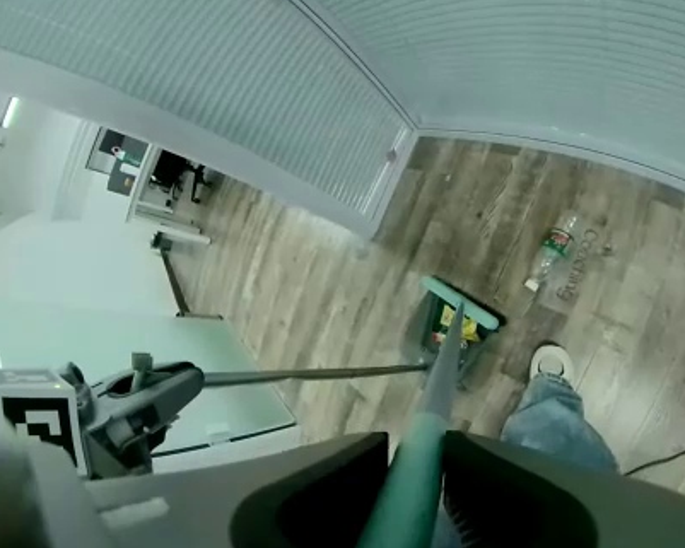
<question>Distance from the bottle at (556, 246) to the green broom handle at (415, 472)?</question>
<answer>Approximately 0.639 m</answer>
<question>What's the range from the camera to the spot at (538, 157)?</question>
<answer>Approximately 0.602 m</answer>
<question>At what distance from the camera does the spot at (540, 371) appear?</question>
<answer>Approximately 0.451 m</answer>
